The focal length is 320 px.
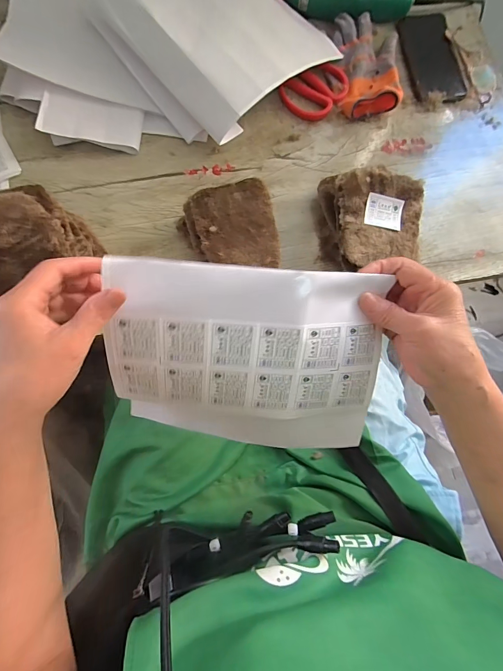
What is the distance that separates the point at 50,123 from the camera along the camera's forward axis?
413 mm

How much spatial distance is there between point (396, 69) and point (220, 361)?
54.3cm

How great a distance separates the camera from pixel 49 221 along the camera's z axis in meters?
0.33

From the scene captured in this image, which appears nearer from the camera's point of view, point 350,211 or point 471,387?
point 471,387

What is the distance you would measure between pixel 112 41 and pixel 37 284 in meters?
0.45

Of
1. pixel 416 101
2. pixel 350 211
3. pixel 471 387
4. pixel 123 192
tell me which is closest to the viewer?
pixel 471 387

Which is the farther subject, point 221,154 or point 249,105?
point 221,154

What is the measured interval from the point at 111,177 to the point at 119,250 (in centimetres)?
11.6

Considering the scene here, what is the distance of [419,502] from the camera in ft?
1.22

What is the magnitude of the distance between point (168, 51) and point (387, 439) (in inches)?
22.95

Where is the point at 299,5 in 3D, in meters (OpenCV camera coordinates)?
(0.077, -0.532, 0.502)

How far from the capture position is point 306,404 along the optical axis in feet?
1.02

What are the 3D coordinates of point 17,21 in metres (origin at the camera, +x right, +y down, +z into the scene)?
(-0.339, -0.453, 0.433)

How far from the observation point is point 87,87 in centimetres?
44.5

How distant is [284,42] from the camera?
0.44 meters

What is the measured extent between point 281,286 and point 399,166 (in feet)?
1.18

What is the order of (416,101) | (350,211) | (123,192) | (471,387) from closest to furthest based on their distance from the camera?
(471,387) < (350,211) < (123,192) < (416,101)

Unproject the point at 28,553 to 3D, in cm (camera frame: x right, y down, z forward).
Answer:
(-16.1, 15.6, 23.4)

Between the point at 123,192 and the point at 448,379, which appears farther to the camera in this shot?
the point at 123,192

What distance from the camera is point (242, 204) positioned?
395 millimetres

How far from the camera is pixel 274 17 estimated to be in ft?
1.49

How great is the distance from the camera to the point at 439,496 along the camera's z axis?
1.288 feet

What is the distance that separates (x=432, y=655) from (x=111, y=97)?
2.140 feet
